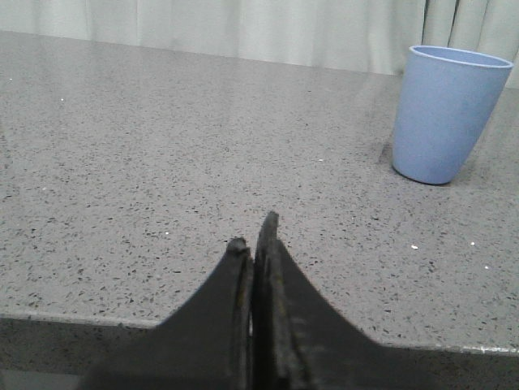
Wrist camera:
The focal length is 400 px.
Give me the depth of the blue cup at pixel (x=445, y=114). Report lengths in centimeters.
Its depth is about 31.3 cm.
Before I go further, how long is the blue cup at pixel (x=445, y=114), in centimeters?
Around 12.1 cm, longest side.
